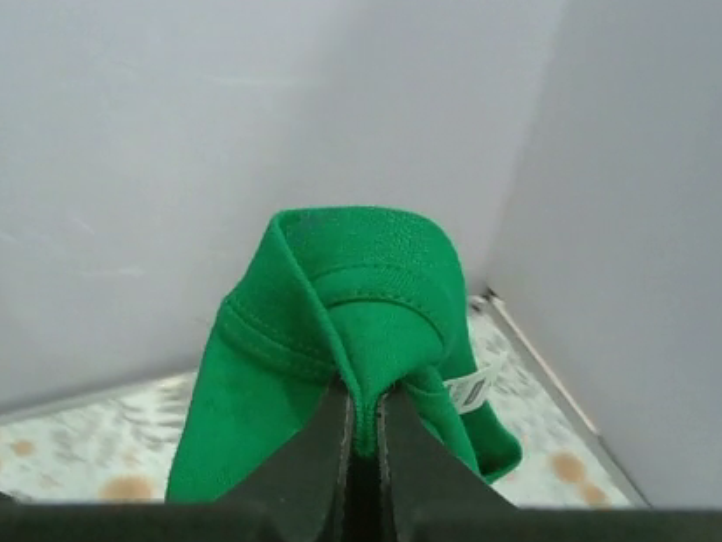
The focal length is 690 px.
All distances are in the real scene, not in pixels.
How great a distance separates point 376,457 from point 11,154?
0.545 m

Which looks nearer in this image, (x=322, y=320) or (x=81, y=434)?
(x=322, y=320)

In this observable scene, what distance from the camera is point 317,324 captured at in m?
0.133

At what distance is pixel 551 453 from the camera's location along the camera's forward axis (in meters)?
0.738

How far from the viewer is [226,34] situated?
0.567m

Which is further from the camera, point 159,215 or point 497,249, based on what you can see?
point 497,249

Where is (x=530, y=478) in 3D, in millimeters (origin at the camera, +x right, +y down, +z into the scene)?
(178, 218, 709)

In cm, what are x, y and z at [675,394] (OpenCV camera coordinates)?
(31.2, 12.2, 66.7)

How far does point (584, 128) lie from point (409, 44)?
211mm

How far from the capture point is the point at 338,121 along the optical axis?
66.9 centimetres

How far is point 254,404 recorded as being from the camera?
14.0 centimetres

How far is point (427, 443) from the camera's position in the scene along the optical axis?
0.327 ft

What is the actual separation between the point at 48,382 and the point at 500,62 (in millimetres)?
575

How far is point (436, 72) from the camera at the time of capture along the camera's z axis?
2.252 feet

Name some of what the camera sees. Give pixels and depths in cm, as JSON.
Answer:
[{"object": "green cloth", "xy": [340, 322], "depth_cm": 13.3}]

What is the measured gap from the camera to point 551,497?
2.281 ft

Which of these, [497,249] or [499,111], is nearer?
[499,111]

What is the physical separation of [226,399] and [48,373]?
2.101 ft
